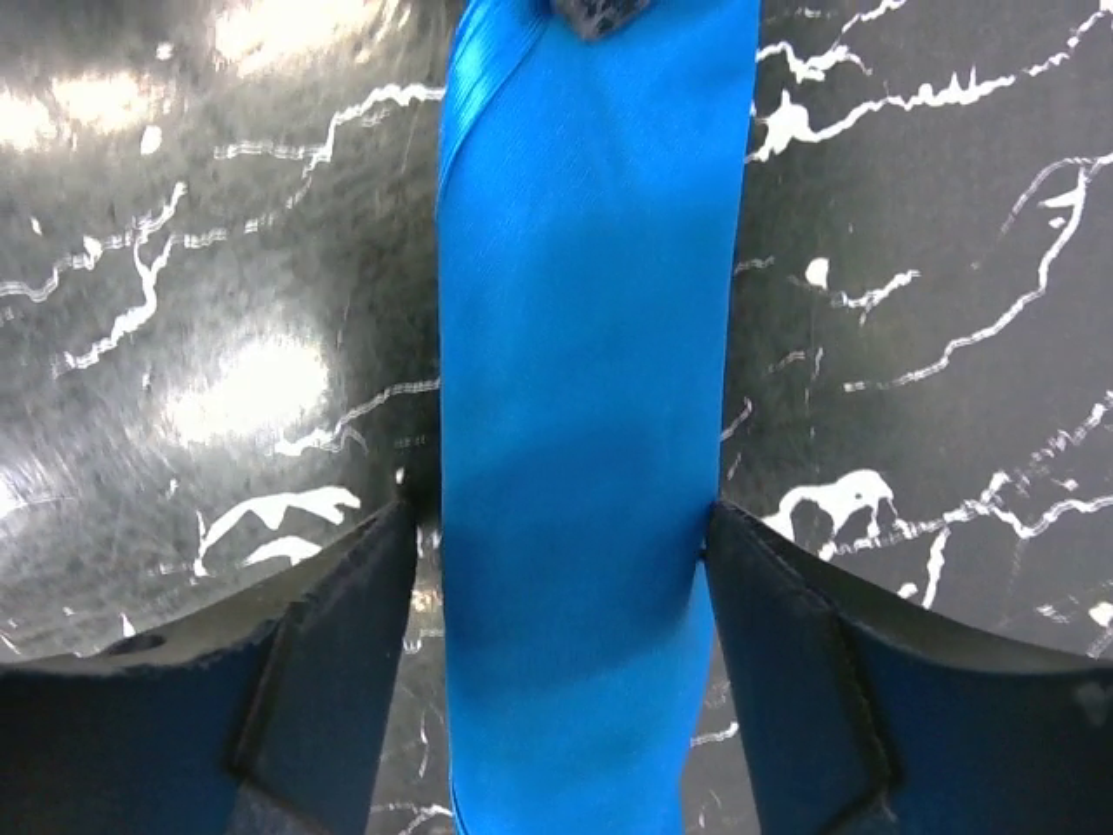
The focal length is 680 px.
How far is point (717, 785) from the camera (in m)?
0.192
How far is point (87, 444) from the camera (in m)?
0.139
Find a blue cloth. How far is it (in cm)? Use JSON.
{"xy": [588, 192], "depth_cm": 11.5}
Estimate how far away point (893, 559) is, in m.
0.174
